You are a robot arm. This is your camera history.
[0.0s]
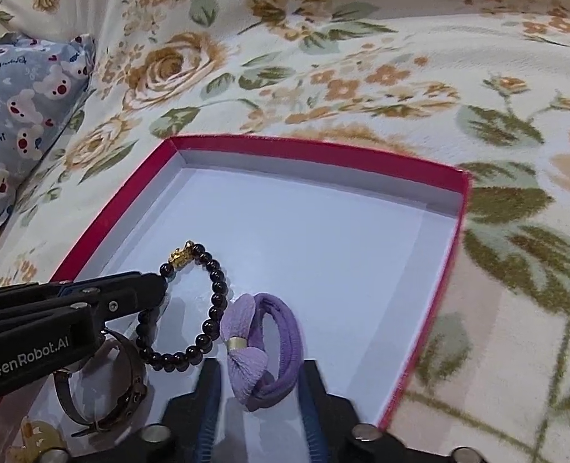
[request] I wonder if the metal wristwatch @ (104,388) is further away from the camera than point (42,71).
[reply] no
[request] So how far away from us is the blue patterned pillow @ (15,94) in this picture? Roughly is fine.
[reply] approximately 429 mm
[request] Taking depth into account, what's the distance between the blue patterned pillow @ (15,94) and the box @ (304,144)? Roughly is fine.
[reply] approximately 569 mm
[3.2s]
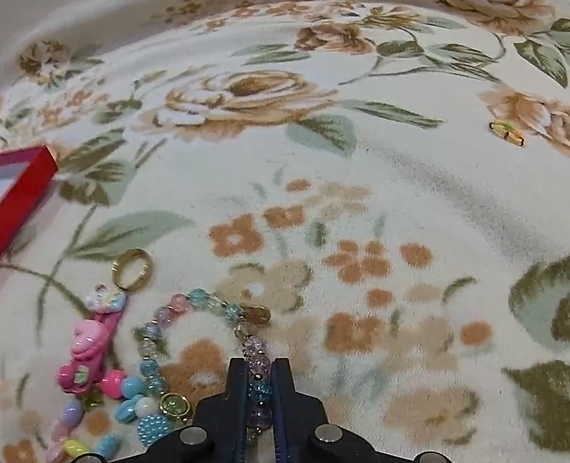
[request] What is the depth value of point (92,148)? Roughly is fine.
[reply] approximately 255 mm
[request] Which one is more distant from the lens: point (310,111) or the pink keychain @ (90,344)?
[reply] point (310,111)
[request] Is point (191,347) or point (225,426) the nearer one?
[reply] point (225,426)
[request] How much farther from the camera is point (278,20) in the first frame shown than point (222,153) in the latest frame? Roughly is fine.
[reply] 163 mm
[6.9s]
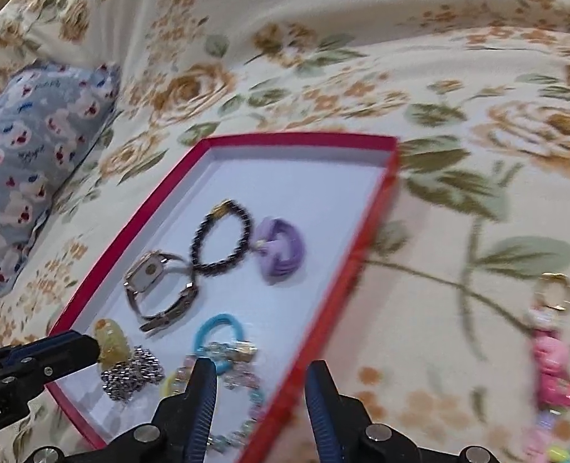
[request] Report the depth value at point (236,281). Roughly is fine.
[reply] approximately 237 mm
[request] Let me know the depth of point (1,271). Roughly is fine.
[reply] approximately 449 mm
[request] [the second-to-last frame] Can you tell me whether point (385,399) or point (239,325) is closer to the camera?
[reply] point (385,399)
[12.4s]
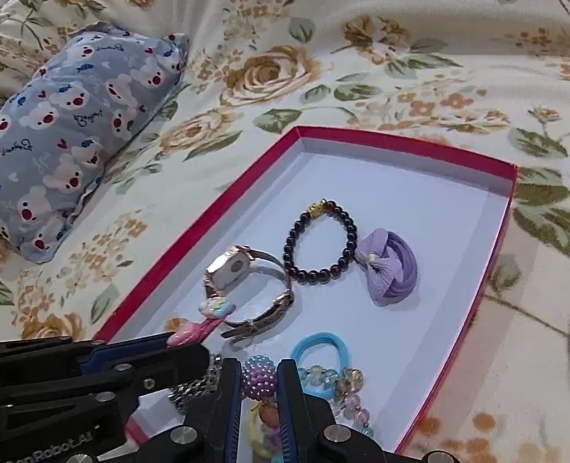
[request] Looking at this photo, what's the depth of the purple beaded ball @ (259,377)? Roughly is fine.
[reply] approximately 116 mm
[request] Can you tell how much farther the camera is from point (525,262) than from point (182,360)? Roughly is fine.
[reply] approximately 41 mm
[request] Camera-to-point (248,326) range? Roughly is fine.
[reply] approximately 210 mm
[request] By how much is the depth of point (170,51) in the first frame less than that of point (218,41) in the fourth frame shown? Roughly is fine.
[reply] 138 mm
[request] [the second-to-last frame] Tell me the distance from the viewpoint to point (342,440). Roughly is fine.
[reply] approximately 73 mm
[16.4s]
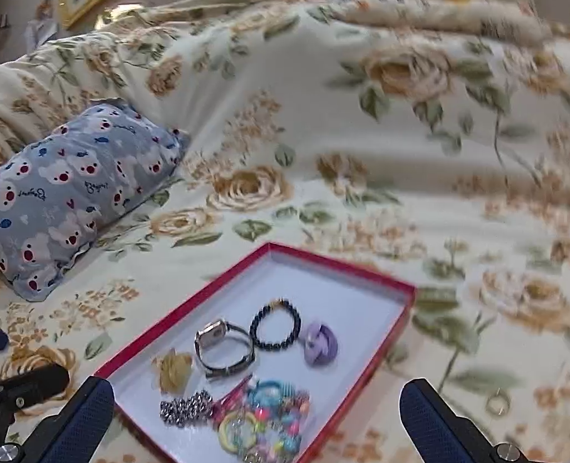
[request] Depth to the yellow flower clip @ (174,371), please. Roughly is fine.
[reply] approximately 284 mm
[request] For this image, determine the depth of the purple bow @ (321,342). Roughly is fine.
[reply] approximately 311 mm
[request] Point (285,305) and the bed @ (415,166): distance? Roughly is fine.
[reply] approximately 370 mm
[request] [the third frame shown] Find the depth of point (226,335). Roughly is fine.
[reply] approximately 208 mm
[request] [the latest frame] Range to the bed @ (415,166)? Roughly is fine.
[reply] approximately 580 mm
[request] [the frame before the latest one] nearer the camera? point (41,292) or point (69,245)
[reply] point (41,292)
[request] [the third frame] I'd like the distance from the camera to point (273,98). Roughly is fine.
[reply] approximately 459 mm
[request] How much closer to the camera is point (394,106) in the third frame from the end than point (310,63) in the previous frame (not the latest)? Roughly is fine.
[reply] 164 mm
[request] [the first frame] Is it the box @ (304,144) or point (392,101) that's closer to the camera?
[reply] the box @ (304,144)
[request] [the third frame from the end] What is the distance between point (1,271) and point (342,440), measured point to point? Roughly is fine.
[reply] approximately 635 mm
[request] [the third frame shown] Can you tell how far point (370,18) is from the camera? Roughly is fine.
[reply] approximately 420 mm
